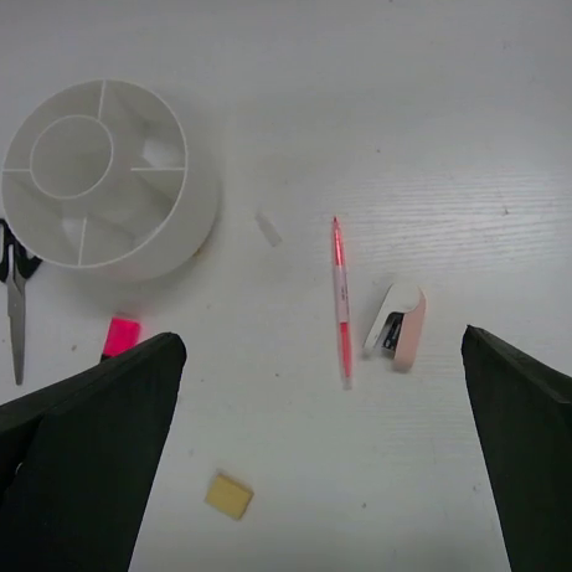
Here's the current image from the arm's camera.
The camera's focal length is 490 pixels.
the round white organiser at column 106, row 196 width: 14.3 centimeters
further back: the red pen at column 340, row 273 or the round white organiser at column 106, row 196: the red pen
